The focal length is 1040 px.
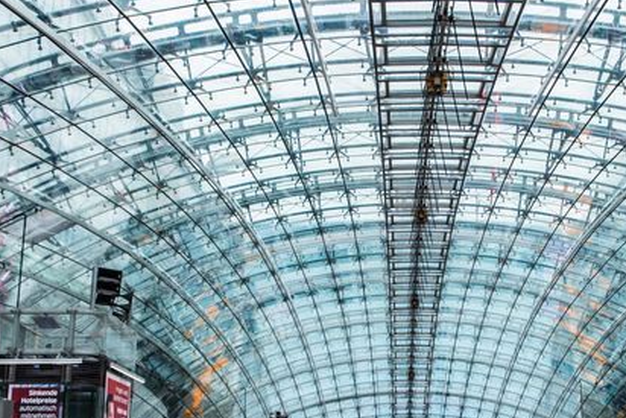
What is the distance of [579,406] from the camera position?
6510 centimetres

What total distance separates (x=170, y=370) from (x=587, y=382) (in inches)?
1020

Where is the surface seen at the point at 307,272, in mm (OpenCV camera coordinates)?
(-215, 3360, 54490)

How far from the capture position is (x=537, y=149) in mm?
37049

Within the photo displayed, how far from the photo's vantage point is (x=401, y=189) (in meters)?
39.3

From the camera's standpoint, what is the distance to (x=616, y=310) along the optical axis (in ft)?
176

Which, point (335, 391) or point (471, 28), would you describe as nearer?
point (471, 28)

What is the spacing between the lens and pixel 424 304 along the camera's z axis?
58.1 meters

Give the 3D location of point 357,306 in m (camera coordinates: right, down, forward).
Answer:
(2.68, 5.73, 60.76)

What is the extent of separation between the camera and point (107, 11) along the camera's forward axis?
25.1 m

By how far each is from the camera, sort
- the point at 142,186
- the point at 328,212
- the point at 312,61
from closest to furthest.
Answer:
1. the point at 312,61
2. the point at 142,186
3. the point at 328,212

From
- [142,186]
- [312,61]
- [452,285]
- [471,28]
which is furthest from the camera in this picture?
[452,285]

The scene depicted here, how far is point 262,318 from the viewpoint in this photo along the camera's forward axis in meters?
59.8

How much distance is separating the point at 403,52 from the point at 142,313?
26.4m

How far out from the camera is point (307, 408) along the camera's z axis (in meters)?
74.3

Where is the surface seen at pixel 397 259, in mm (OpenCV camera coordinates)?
(4085, 2416, 49546)

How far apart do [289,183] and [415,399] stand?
126ft

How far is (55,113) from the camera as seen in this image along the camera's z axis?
30.2 metres

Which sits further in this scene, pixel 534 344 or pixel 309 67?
pixel 534 344

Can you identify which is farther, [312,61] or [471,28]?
[312,61]

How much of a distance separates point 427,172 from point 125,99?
37.6 feet

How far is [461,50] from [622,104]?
8.50 m

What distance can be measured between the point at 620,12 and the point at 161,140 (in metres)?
15.7
